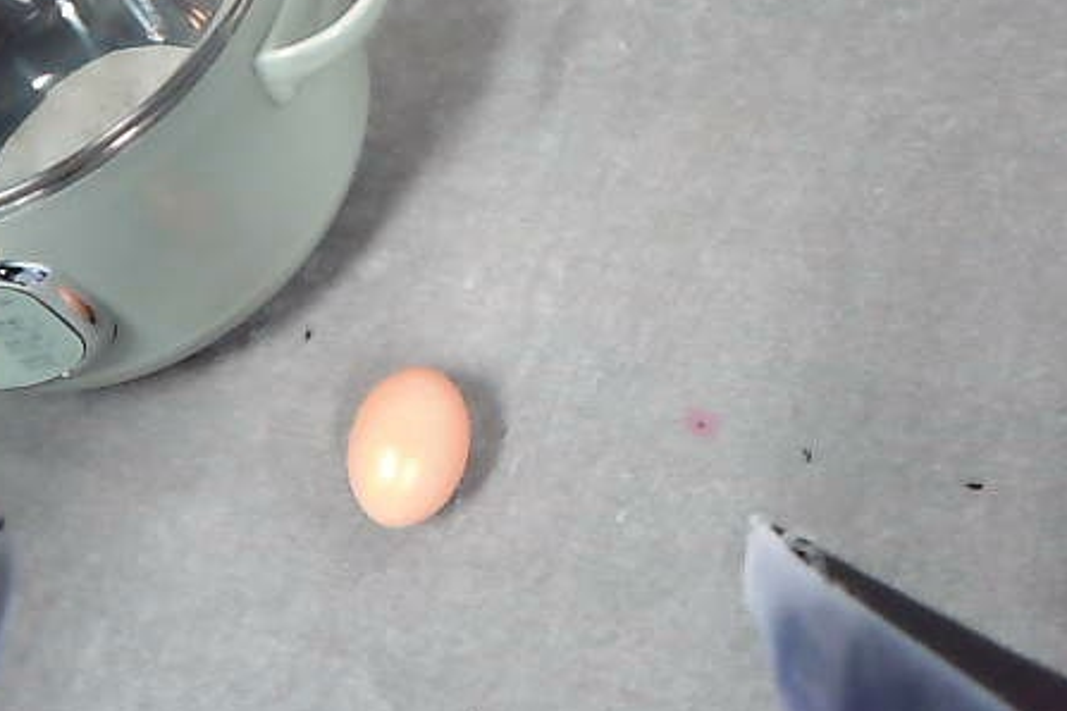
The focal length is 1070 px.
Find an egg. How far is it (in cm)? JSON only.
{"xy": [411, 437], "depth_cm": 37.2}
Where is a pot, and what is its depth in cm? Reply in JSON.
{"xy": [8, 44], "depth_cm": 46.9}
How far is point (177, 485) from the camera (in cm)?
42.3
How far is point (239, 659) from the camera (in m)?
0.389
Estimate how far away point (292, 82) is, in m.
0.360
